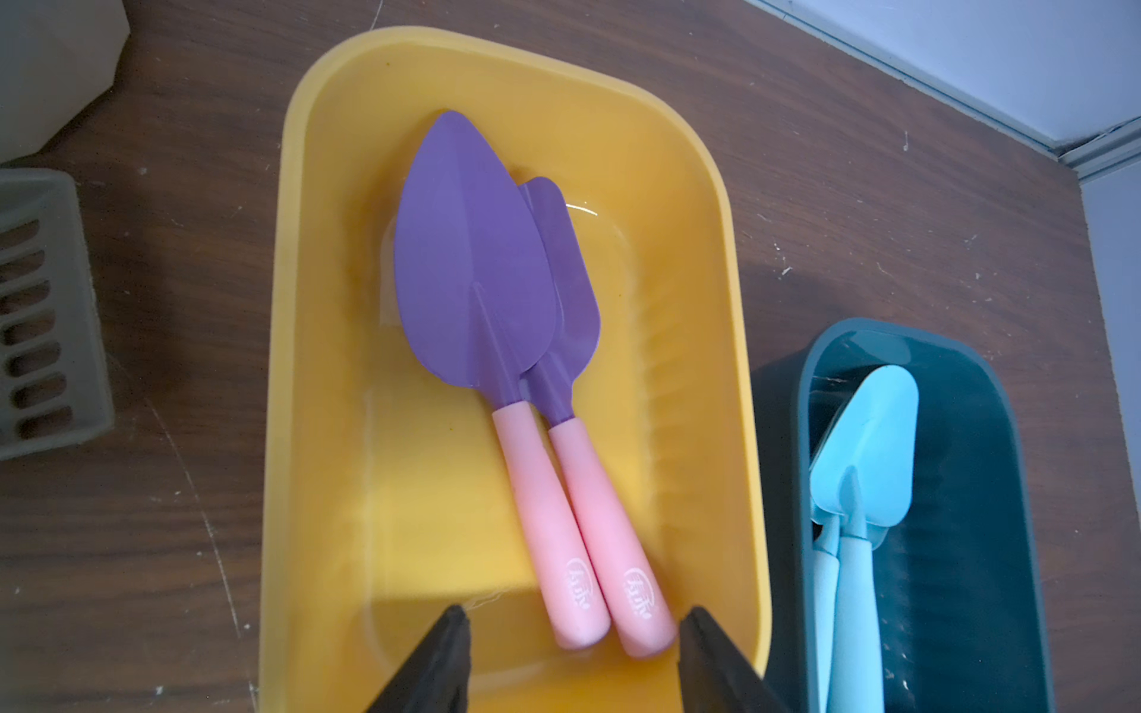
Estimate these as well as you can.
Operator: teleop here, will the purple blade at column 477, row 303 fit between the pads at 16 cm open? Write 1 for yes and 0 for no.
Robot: 1
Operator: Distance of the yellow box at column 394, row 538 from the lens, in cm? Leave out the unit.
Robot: 17.1
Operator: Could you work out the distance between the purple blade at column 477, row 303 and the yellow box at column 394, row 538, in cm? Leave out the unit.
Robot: 10.1
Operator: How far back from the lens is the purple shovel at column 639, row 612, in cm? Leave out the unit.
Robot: 15.6
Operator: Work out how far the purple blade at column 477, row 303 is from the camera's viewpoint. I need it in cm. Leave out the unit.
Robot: 17.3
